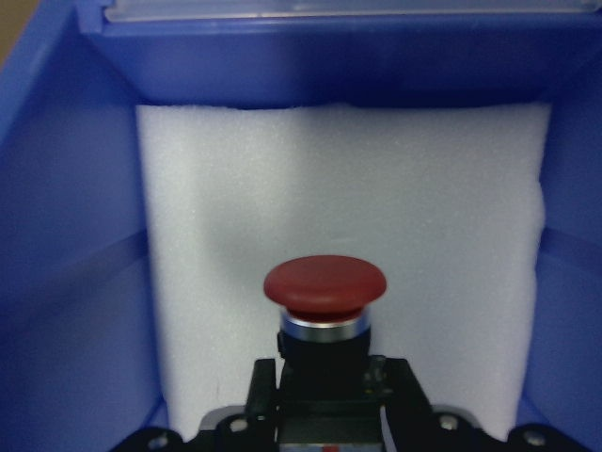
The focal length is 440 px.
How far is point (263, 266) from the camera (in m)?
0.195
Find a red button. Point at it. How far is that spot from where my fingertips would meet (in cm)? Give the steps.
Where the fingertips would meet: pixel (337, 384), depth ≈ 16.0 cm
Red button: pixel (318, 287), depth ≈ 14.1 cm
Ahead = object depth - fingertip depth = 14.1 - 16.0 = -1.9 cm
Right of the fingertips ≈ -0.8 cm
Down from the fingertips ≈ -3.8 cm
Distance = √(ahead² + right² + down²) = √((-1.9)² + (-0.8)² + (-3.8)²) = 4.3 cm
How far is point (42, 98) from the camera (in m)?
0.124
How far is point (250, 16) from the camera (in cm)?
14.0
